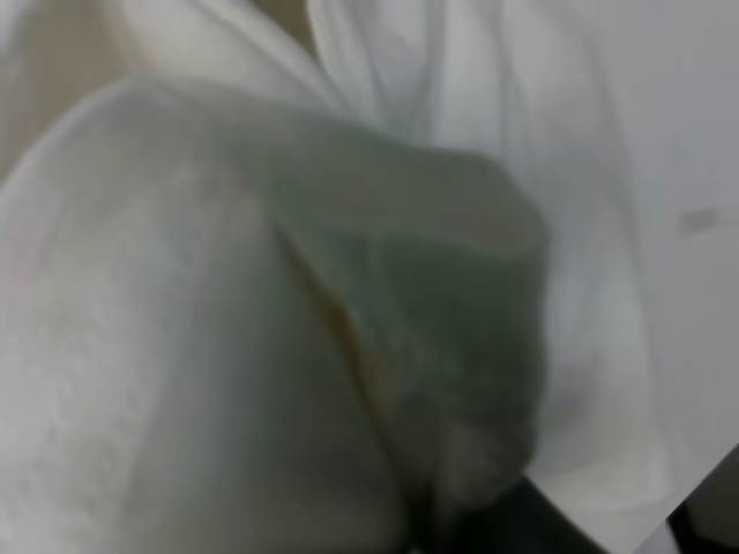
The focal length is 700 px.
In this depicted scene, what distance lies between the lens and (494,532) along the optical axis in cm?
8.3

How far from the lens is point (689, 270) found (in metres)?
0.364

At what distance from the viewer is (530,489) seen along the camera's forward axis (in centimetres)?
9.1

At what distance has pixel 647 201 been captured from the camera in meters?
0.341

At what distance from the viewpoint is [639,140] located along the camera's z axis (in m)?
0.334
